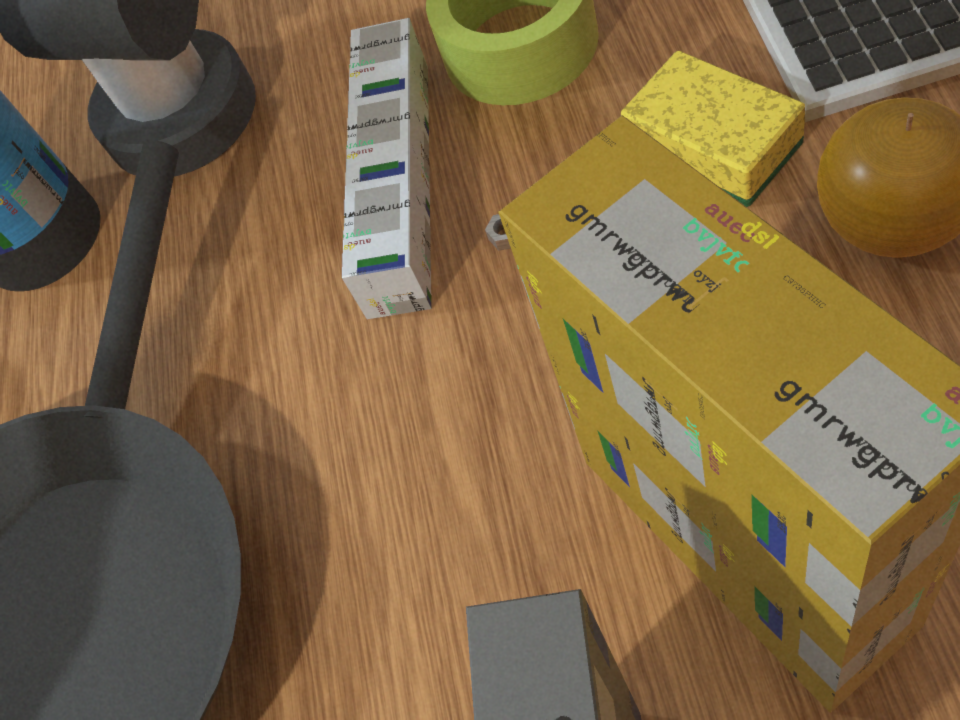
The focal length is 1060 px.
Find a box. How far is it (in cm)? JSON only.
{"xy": [746, 404], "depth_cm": 31.3}
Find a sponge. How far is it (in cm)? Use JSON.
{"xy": [720, 123], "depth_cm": 60.1}
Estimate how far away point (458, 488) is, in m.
0.563
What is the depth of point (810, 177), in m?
0.609
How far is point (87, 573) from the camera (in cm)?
58.5
